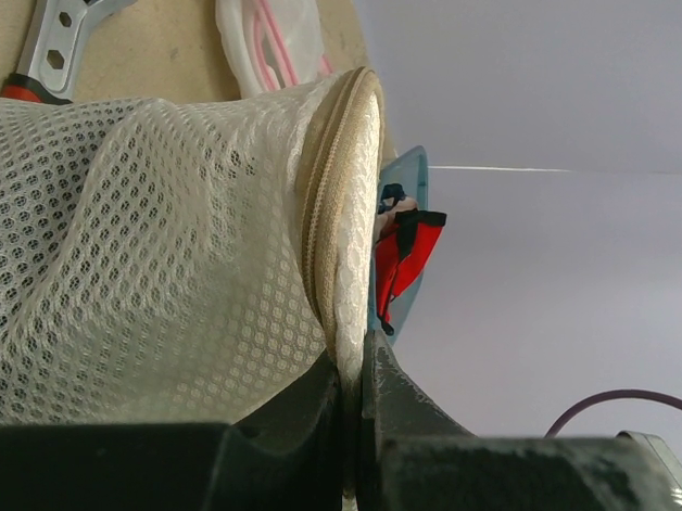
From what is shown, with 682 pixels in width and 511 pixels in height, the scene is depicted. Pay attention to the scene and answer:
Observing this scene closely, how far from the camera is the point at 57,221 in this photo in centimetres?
16.6

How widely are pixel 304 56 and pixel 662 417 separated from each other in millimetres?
760

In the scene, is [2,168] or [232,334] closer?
[232,334]

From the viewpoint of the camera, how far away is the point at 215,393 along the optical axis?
0.499 feet

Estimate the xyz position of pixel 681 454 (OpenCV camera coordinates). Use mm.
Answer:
(531, 310, 670)

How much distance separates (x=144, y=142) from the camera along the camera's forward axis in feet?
0.52

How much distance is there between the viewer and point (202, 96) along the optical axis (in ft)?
1.16

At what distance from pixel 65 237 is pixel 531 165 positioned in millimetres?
929

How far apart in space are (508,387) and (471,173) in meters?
0.45

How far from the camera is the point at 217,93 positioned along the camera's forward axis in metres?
0.37

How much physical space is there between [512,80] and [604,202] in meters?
0.33

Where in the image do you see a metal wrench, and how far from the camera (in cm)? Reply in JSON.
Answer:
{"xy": [60, 39], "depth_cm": 23.5}

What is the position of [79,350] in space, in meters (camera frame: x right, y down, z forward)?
(-0.080, 0.029, 0.150)

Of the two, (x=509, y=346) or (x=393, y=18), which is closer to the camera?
(x=393, y=18)

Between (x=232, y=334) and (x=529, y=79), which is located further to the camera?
(x=529, y=79)

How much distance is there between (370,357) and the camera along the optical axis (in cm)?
11.7

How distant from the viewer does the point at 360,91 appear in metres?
0.13

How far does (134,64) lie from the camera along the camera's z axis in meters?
0.29
